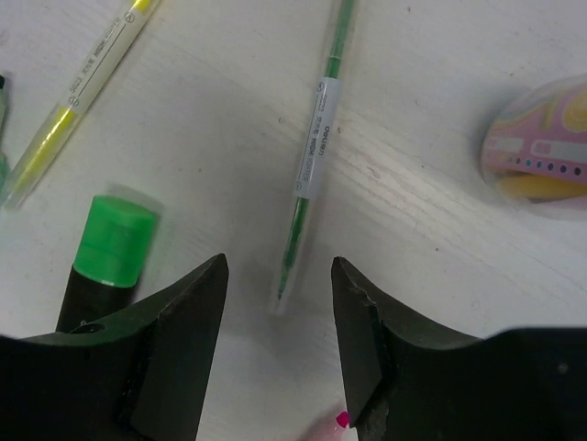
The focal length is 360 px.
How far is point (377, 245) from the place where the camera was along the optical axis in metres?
0.159

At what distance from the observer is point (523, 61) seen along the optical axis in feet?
0.478

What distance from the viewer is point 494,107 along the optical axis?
149 mm

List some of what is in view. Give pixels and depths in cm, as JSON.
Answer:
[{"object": "pink tube", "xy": [542, 147], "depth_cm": 11.0}, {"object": "yellow pen", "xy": [78, 93], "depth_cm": 14.9}, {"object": "thin green pen", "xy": [307, 187], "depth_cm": 15.4}, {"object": "green-capped marker", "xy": [110, 241], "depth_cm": 14.5}]

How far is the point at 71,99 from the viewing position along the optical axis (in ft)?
0.490

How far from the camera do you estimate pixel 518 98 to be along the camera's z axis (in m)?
0.140

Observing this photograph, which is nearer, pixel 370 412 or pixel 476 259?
pixel 370 412

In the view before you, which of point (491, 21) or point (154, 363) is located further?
point (491, 21)

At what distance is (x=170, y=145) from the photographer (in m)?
0.154

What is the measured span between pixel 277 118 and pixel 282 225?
0.150 feet

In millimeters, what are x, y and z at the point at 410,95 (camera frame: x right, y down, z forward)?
(49, -54, 149)

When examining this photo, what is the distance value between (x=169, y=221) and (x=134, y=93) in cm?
5.6

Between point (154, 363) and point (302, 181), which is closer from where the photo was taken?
point (154, 363)

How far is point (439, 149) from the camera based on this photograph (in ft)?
0.498

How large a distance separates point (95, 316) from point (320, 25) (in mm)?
153

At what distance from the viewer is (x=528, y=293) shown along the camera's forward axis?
0.527ft

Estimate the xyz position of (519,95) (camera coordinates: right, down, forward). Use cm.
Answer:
(9.4, -5.4, 14.7)

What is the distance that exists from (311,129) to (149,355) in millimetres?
109
